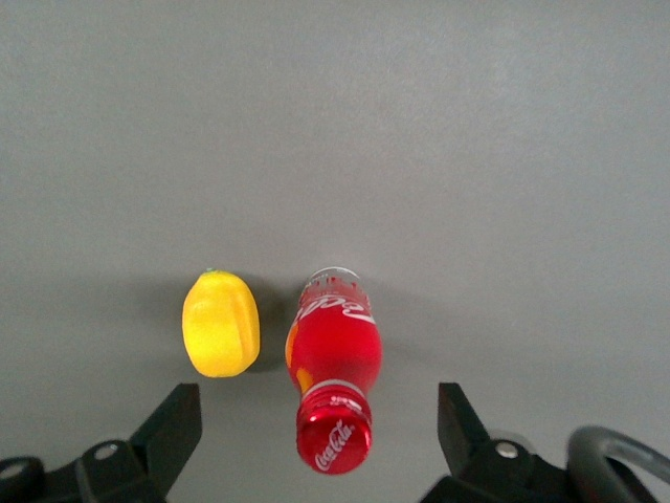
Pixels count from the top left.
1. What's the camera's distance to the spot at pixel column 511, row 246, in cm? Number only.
31.4
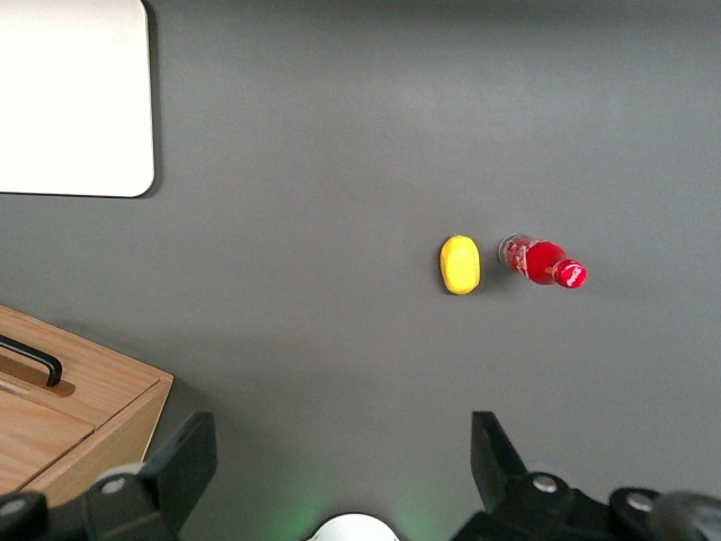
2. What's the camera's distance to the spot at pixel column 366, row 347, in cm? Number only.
64.0
